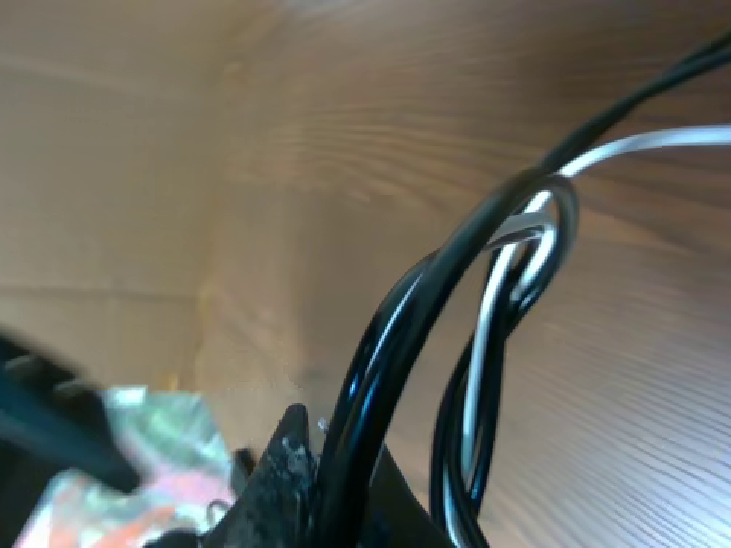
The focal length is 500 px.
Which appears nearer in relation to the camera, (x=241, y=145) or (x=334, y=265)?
(x=334, y=265)

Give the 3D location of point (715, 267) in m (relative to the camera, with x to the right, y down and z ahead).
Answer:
(0.145, -0.003, 0.219)

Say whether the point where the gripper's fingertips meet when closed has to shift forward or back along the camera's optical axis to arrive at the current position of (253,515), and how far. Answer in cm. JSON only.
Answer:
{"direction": "back", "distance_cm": 3.7}

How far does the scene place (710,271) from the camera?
22.1cm

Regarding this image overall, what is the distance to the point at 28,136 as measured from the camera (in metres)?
0.80

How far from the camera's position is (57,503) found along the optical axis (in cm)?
95.7

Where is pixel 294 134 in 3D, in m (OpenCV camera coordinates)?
(-0.091, -0.177, 0.620)

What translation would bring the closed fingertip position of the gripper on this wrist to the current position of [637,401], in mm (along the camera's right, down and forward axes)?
(136, 25, 149)

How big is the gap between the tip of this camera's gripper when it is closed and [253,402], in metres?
0.64

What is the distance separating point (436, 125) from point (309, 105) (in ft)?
0.82

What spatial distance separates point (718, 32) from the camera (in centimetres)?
22.3

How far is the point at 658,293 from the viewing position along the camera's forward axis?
0.24 metres

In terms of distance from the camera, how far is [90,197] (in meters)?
0.87

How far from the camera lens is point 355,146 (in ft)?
1.60

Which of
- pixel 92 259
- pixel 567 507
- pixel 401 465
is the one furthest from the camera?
pixel 92 259

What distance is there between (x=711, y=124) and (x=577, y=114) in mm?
67

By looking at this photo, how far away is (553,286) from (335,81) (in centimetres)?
35.4

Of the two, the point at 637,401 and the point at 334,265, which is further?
the point at 334,265

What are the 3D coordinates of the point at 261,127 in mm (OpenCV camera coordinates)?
(-159, -223, 736)

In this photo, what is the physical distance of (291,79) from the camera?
641 millimetres

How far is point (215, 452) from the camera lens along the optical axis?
1096 mm

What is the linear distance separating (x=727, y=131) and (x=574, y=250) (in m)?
0.08

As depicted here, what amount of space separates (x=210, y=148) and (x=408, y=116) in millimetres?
639

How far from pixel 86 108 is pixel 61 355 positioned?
0.47 meters

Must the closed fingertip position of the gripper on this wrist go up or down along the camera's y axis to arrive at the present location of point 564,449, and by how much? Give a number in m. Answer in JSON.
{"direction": "down", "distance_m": 0.060}

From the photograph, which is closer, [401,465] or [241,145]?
[401,465]

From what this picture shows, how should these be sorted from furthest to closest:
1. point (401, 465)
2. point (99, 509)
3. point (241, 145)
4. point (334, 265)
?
point (99, 509) → point (241, 145) → point (334, 265) → point (401, 465)
